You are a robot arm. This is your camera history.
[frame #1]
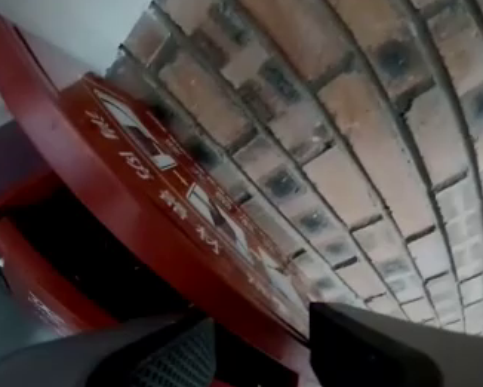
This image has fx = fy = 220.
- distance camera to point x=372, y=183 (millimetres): 233
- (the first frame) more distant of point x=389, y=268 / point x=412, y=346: point x=389, y=268
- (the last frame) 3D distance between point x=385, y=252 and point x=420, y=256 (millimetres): 59
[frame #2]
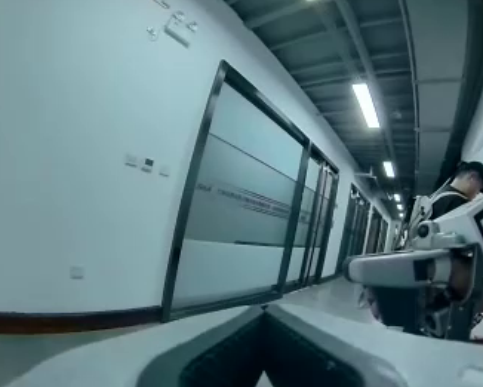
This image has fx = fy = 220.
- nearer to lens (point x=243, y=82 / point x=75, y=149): point x=75, y=149
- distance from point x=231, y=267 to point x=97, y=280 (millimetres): 1405
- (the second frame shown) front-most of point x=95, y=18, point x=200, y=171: point x=95, y=18
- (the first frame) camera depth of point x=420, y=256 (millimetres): 271
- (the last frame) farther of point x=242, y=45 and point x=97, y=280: point x=242, y=45
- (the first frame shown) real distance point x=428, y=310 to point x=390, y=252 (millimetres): 243
